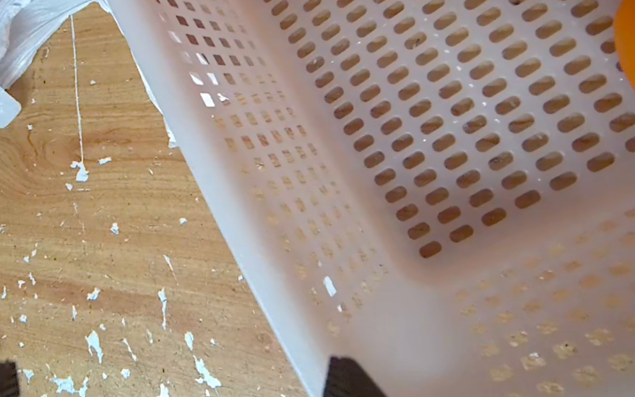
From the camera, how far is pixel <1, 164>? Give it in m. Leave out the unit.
0.323
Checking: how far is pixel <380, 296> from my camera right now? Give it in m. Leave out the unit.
0.238
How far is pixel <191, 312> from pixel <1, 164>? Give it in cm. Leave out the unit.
18.2
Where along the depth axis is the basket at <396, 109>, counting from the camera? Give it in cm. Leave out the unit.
27.1
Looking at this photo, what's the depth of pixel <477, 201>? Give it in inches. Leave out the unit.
10.6
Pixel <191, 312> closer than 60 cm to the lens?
yes
